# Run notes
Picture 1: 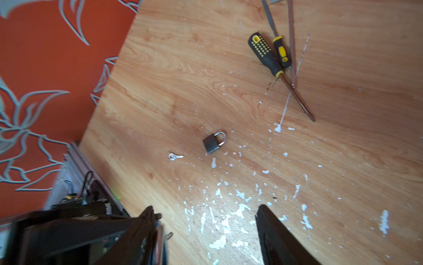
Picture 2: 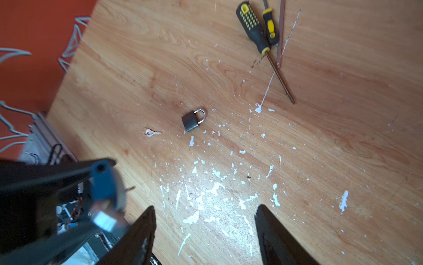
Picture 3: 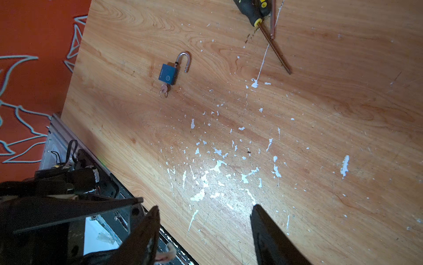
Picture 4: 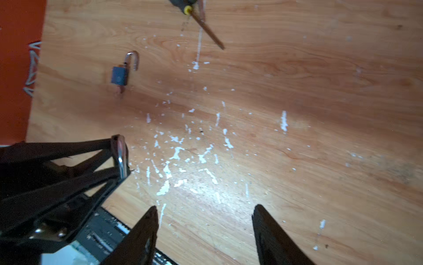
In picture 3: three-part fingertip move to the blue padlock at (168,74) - 78 millimeters left, 40 millimeters up, 276 millimeters forward.
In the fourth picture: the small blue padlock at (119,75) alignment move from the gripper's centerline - 189 millimeters left, 37 millimeters up.
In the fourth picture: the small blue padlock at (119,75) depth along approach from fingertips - 282 millimeters.
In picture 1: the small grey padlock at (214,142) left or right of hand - Right.
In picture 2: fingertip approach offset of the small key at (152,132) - 237 millimeters.
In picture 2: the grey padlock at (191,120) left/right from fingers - 27 millimeters left.
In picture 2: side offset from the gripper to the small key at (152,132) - 120 millimeters left.
